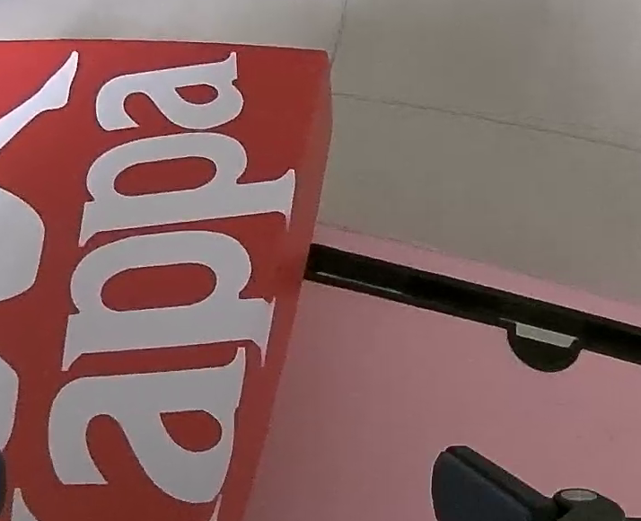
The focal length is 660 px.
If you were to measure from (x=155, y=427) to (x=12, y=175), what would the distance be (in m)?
0.131

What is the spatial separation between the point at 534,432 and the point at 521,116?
0.591 m

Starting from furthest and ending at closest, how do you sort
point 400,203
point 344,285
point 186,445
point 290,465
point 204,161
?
1. point 400,203
2. point 344,285
3. point 290,465
4. point 204,161
5. point 186,445

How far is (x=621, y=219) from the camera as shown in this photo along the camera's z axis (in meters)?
0.727

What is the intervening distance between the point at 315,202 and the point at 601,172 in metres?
0.609

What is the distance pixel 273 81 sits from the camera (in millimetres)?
275

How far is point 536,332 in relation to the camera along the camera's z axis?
344 millimetres

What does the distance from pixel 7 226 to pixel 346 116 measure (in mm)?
613

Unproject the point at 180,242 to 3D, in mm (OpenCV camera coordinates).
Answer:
(-48, -6, 227)

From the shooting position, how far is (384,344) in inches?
13.29

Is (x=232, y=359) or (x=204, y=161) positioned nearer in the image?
(x=232, y=359)

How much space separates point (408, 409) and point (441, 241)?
0.404 m

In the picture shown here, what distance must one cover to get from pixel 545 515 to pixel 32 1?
111.4 cm

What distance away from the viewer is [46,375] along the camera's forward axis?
0.650ft

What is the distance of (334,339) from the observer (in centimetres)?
33.8

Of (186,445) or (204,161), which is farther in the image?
(204,161)

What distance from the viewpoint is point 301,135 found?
25.6 cm

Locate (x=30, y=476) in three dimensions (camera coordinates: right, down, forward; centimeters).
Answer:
(-8.5, 6.5, 17.8)

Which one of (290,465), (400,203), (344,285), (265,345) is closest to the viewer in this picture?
(265,345)

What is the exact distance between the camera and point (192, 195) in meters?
0.239

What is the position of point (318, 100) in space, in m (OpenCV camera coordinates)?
(0.000, -0.066, 0.269)

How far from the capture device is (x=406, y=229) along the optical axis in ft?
2.328

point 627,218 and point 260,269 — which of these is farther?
point 627,218
